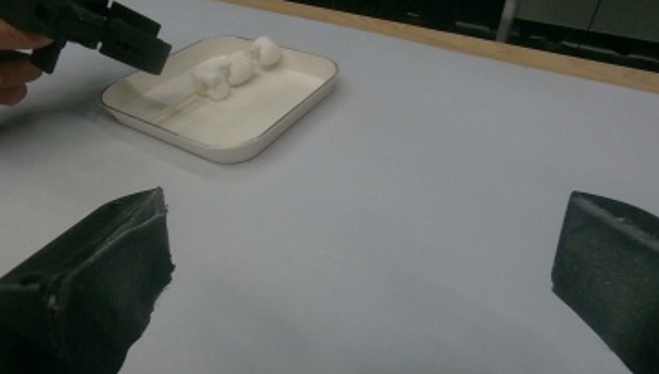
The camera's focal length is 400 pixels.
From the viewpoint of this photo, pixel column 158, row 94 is 334 mm away.
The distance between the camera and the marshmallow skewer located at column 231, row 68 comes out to 342 mm.
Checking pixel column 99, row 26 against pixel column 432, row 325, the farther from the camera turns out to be pixel column 99, row 26.
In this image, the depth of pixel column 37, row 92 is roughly 340 mm.
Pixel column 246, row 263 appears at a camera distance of 204 mm.
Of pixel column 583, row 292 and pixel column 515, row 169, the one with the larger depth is pixel column 515, row 169.
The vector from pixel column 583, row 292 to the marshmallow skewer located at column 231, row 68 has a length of 318 mm.
